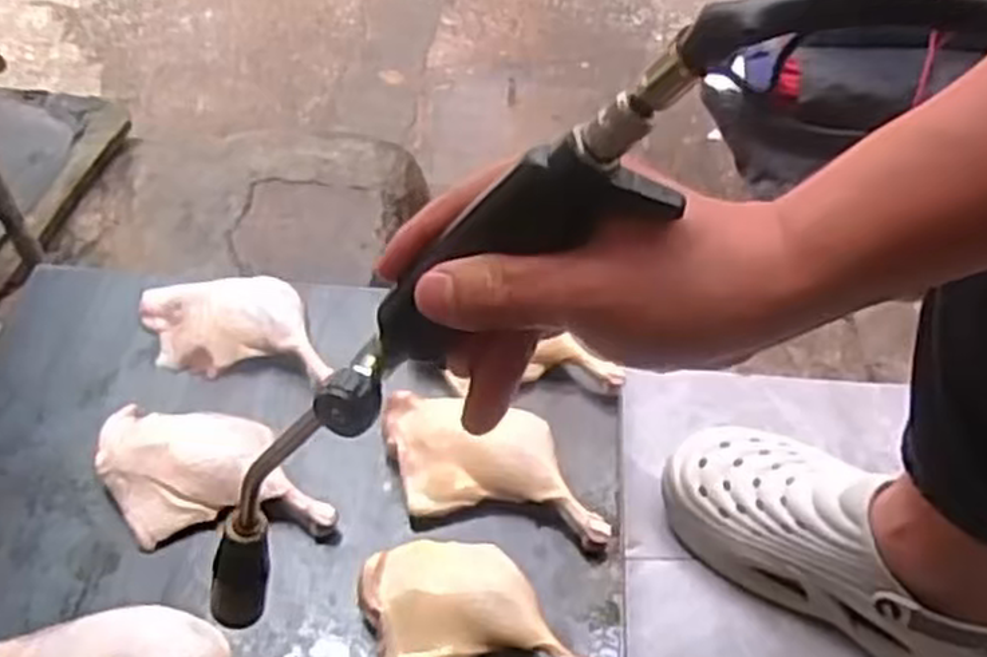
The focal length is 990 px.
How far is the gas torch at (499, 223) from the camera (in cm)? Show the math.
Opposite edges: (223, 532), (692, 82)
Physical size ≈ 25.8 cm
Size in the image = √((692 - 223)² + (532 - 82)²) = 650 px
Distance from the camera = focal length · physical size / size in the image = 990 · 25.8 / 650 = 39.3 cm
